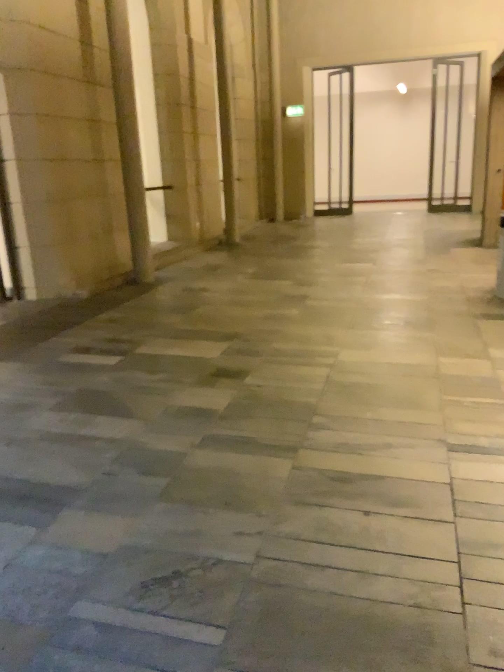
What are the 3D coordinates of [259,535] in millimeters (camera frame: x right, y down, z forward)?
(30, 679, 1847)

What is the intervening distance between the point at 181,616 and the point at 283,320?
2885mm

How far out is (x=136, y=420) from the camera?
2750mm

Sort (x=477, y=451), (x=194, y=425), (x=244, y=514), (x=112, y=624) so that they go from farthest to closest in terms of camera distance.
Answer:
(x=194, y=425)
(x=477, y=451)
(x=244, y=514)
(x=112, y=624)

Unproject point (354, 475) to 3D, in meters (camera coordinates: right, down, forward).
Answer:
(0.40, 0.57, 2.19)

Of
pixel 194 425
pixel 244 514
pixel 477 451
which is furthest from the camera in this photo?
pixel 194 425

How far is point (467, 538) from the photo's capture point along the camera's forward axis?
1.81 meters

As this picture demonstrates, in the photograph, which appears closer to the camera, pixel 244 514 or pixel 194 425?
pixel 244 514

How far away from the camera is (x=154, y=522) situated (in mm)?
1937

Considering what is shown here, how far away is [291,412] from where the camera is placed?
9.09ft

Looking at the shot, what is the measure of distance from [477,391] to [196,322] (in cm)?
210

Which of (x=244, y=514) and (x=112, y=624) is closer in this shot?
(x=112, y=624)

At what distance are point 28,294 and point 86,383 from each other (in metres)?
2.11

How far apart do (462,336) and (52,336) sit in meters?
2.92

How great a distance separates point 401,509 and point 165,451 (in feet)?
3.34

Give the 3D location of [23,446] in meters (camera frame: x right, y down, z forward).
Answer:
(-1.02, 0.53, 2.52)

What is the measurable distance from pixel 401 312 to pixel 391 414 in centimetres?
189

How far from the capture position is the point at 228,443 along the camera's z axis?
249 cm

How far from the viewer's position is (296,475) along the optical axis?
7.25 ft

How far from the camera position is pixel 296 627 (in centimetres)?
148

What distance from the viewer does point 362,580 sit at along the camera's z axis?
5.36ft

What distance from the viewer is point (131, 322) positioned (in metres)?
4.33
